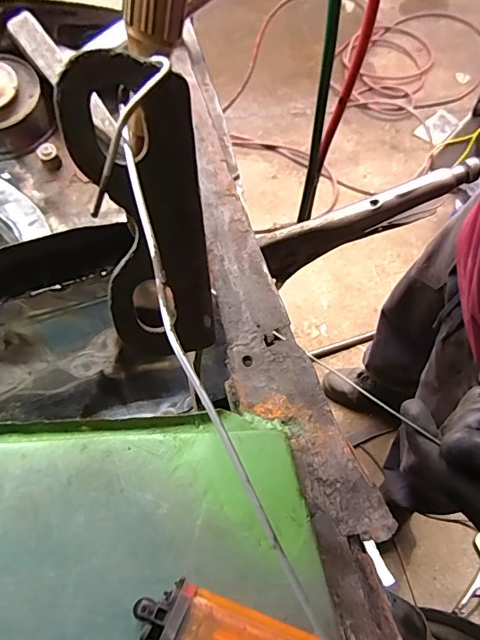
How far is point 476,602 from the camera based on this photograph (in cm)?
99.2

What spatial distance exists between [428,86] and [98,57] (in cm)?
243.6

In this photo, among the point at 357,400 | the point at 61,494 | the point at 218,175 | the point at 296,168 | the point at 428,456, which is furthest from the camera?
the point at 296,168

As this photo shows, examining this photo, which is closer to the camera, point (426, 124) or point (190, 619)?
point (190, 619)

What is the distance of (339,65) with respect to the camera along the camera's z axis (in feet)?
7.925

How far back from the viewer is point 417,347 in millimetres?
860

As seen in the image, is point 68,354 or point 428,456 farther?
point 68,354

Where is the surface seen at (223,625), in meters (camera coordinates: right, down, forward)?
(-0.006, 0.106, 0.145)

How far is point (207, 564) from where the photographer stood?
6.53 inches

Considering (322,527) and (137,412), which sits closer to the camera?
(322,527)

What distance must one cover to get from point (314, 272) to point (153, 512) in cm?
149.9

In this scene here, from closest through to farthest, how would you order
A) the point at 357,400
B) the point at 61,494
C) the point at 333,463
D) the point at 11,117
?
the point at 61,494 → the point at 333,463 → the point at 11,117 → the point at 357,400

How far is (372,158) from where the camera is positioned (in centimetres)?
193.4

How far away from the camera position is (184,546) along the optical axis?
6.69 inches

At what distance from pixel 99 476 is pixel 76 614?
2.04 inches

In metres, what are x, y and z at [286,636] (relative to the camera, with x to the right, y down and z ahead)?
(0.016, 0.111, 0.144)

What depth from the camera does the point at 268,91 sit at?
2.221m

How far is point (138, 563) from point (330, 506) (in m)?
0.092

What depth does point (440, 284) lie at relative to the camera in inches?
27.82

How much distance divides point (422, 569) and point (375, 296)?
85.6cm

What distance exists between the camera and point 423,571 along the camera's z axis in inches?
41.76

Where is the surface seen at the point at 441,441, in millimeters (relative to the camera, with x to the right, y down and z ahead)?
(128, 78, 275)

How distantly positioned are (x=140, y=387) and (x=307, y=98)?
213.8cm
